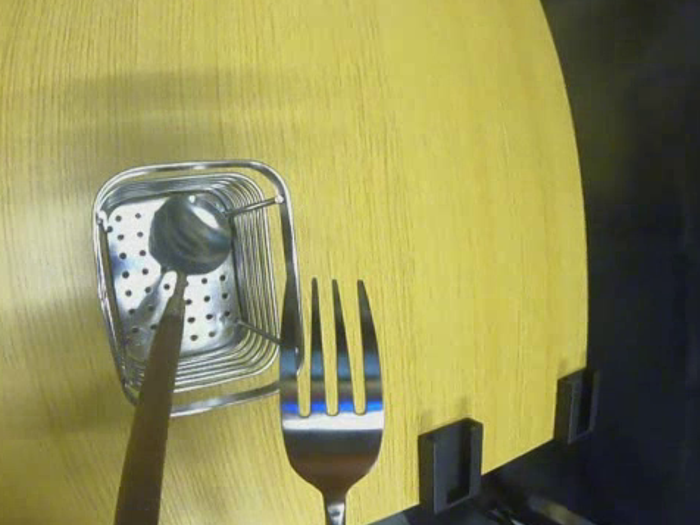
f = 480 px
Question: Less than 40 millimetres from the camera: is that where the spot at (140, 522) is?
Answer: no

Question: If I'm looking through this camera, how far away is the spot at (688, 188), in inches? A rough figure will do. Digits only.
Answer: 24

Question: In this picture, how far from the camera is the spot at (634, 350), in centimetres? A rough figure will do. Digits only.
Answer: 76

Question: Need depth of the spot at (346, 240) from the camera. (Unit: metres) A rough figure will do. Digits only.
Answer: 0.32

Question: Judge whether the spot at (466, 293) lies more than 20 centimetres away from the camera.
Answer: yes

